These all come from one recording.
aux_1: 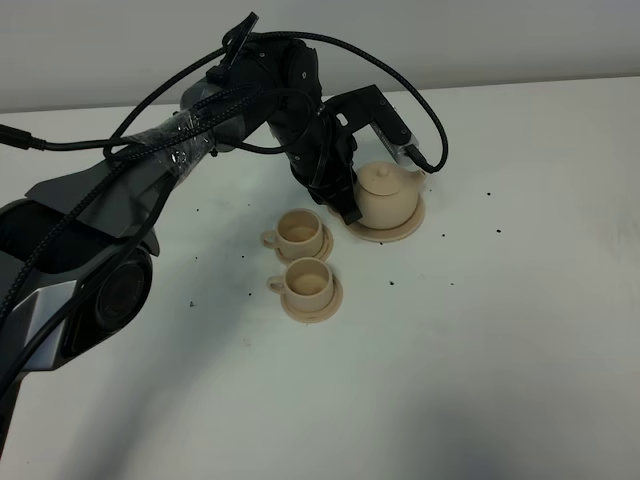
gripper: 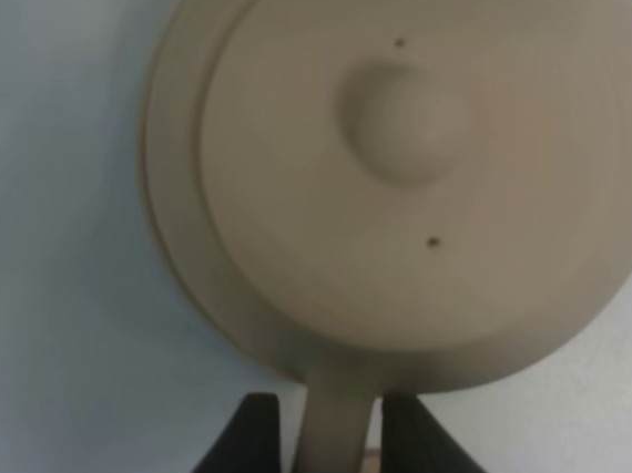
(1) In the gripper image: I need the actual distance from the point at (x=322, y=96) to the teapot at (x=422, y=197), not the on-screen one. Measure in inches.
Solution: 1.2
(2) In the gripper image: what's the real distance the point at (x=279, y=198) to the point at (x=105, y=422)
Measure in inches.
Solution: 3.1
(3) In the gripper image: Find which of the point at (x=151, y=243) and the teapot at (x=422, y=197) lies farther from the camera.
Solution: point at (x=151, y=243)
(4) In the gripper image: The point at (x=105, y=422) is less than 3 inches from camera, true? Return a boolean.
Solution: False
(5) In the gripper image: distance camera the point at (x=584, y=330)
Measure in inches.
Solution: 6.4
